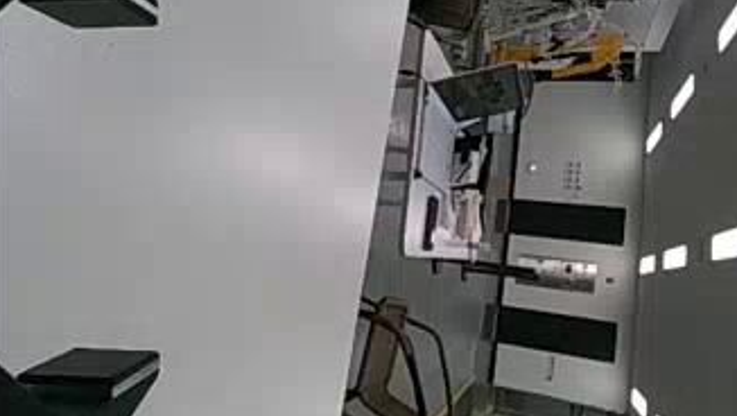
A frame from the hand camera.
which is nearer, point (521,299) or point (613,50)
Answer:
Point (613,50)
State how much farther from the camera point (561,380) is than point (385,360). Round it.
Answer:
611 centimeters
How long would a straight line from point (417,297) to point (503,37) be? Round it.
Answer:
307 centimeters
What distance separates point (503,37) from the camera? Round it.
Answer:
538 centimeters
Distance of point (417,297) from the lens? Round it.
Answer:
448 centimeters
